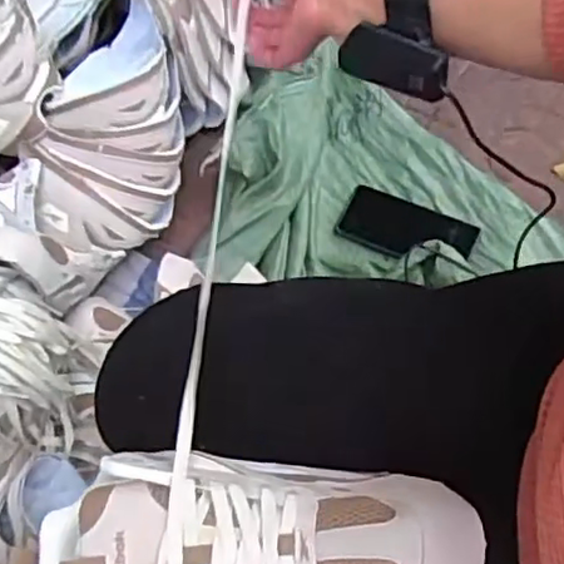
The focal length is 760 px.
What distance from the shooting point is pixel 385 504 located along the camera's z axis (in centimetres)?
39.4

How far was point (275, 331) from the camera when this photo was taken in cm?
52.7

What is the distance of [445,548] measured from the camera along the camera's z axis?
1.209 feet

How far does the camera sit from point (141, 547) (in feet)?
1.328

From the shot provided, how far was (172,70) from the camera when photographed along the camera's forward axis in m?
0.891

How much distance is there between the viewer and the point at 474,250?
0.900 m

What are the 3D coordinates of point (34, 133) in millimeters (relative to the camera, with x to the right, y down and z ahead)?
(-265, -158, 827)

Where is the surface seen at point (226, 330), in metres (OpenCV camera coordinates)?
(-0.038, 0.034, 0.524)

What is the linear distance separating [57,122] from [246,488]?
53.2cm

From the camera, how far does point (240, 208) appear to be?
0.867m

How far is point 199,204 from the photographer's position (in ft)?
3.228

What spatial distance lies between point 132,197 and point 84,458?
11.13 inches

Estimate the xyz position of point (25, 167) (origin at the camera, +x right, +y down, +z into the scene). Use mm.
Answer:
(-265, -117, 798)

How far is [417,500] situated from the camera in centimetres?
39.1

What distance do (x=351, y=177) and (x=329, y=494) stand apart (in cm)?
60.7
